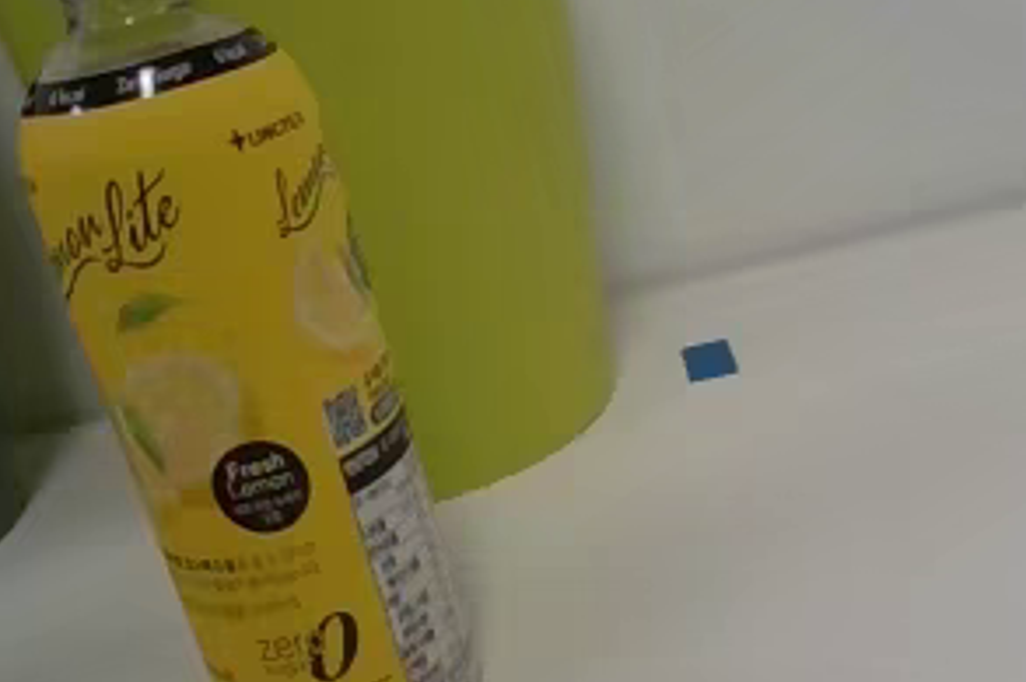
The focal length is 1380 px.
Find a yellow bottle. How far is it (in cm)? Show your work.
Location: (194, 218)
Edge pixels: (87, 356), (361, 269)
Apparent size = √((361 − 87)² + (356 − 269)²) = 287 px
Actual size ≈ 6.0 cm
Distance from the camera = focal length × actual size ÷ apparent size = 1380 × 6.0 ÷ 287 = 28.9 cm
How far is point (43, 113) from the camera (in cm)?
26.9
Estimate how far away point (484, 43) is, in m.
0.419
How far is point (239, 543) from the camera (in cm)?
29.8
